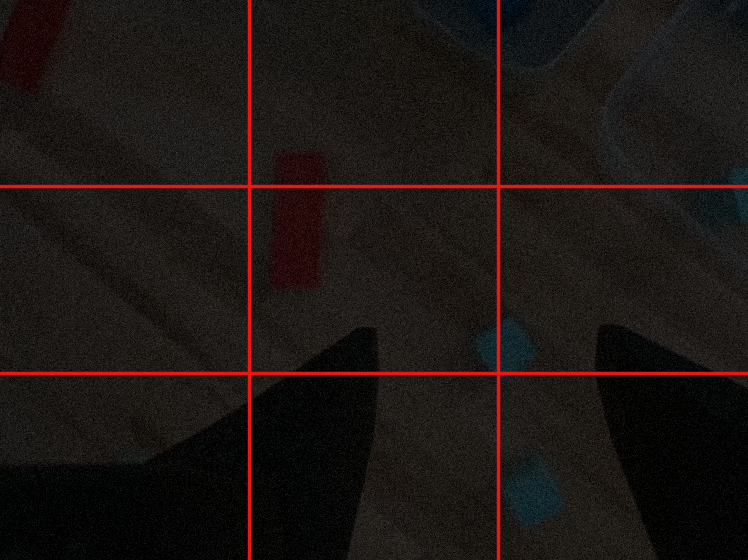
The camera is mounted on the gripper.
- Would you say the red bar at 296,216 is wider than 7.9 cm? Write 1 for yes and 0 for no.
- 0
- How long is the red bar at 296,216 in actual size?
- 9 cm
